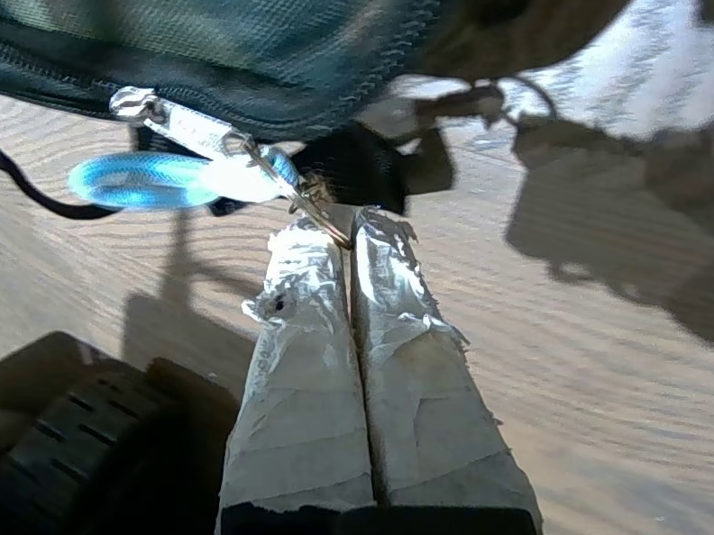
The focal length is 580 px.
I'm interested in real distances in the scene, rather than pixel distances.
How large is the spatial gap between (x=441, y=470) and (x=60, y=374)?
495 millimetres

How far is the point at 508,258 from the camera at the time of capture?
27.9cm

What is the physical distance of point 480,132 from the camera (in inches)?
10.23

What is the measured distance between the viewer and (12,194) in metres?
0.405

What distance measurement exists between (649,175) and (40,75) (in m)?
0.221

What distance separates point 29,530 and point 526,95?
340mm

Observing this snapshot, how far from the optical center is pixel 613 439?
298mm

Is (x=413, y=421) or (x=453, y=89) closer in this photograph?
(x=413, y=421)

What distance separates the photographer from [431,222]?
0.286m

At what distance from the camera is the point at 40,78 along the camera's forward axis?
0.132 meters

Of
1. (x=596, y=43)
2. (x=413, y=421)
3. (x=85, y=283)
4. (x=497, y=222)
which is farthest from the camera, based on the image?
(x=85, y=283)

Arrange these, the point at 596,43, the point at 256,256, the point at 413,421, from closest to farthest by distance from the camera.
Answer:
1. the point at 413,421
2. the point at 596,43
3. the point at 256,256

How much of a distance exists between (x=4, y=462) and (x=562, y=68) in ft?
1.190

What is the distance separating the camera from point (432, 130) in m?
0.267

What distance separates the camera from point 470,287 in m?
0.293

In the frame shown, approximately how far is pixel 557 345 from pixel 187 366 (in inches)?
9.79

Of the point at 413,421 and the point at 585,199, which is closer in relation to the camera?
the point at 413,421

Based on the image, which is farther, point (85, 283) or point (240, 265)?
point (85, 283)

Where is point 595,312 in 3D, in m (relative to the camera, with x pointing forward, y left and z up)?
(0.274, -0.107, -0.020)

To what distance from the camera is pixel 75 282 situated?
42.1 cm

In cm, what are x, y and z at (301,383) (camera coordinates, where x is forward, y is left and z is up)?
(8.0, 0.8, -1.6)

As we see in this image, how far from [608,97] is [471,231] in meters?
0.080

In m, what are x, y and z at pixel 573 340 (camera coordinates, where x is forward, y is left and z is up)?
(0.284, -0.100, -0.034)
